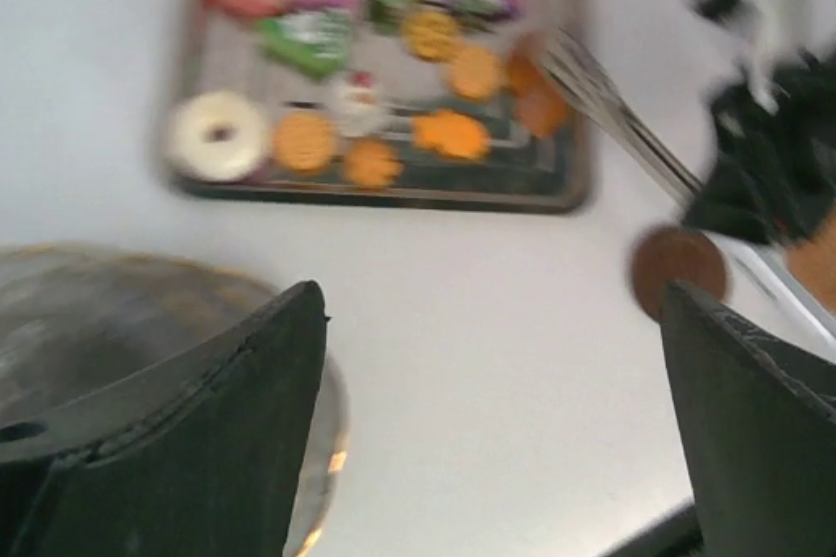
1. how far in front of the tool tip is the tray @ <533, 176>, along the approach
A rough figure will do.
0.32 meters
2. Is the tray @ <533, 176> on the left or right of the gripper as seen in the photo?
right
